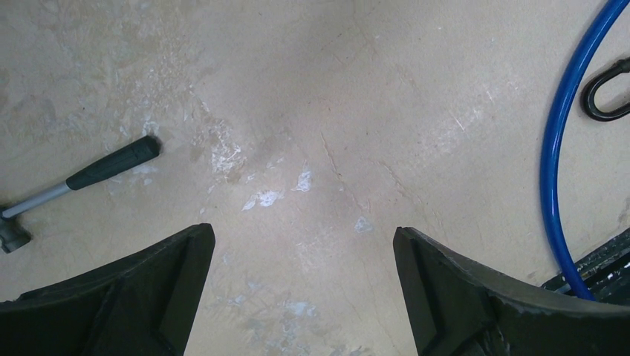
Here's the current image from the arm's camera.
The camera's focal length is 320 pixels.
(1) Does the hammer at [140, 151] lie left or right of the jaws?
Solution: left
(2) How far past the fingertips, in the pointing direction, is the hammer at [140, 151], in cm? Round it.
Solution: 11
